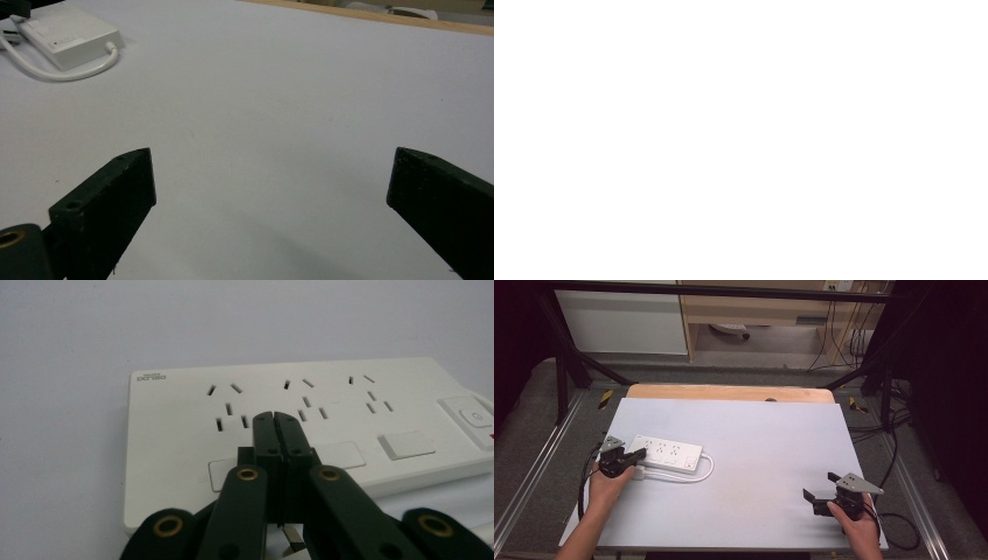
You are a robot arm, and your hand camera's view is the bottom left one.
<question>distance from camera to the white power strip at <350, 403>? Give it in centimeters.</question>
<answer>It's 14.6 cm away.</answer>
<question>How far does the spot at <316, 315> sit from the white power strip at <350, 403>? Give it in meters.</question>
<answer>Looks like 0.146 m.</answer>
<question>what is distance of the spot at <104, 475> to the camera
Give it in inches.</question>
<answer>Roughly 4.9 in from the viewpoint.</answer>
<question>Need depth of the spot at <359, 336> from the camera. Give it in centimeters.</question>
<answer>Looks like 24.2 cm.</answer>
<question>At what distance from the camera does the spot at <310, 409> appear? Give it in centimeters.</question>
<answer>It's about 13.8 cm away.</answer>
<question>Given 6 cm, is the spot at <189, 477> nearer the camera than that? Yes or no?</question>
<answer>no</answer>
